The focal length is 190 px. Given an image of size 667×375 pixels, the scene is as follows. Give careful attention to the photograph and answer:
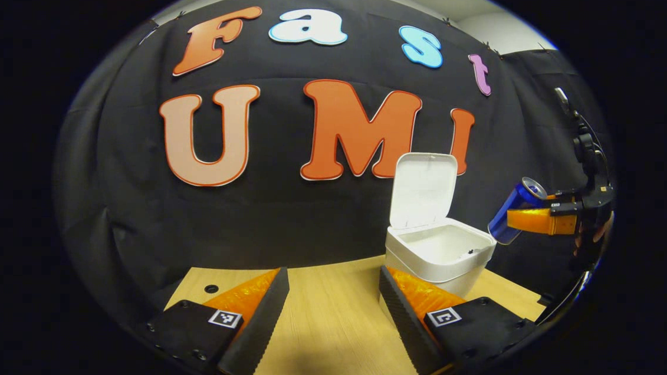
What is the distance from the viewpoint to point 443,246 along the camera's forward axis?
43.4 centimetres

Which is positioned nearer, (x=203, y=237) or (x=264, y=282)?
(x=264, y=282)

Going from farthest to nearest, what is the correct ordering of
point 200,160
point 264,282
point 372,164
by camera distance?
point 372,164 → point 200,160 → point 264,282

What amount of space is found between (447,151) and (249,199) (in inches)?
28.37

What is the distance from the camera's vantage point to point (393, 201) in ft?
1.372

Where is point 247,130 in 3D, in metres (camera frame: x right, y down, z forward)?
(-0.219, -0.168, 0.430)

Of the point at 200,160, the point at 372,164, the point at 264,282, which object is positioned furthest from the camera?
the point at 372,164

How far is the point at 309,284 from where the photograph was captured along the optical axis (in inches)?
21.81

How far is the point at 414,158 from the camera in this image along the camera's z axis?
0.402 m

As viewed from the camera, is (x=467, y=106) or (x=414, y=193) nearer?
(x=414, y=193)

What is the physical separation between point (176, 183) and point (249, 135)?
273 millimetres

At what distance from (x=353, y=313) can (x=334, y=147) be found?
1.774ft

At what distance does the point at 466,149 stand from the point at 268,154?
0.755 metres

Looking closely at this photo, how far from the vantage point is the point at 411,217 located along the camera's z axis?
17.34 inches

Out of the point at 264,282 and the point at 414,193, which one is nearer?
the point at 264,282

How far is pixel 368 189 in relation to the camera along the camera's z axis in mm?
595

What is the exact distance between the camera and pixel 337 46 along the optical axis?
417 mm

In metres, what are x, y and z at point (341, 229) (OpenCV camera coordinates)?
(0.027, 0.159, 0.613)

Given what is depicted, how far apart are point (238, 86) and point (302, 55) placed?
0.201 m

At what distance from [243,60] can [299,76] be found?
0.576 feet

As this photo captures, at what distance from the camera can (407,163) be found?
403 mm

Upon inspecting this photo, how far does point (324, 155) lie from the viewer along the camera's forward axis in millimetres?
509

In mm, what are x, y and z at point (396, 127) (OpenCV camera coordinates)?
(195, -214, 543)
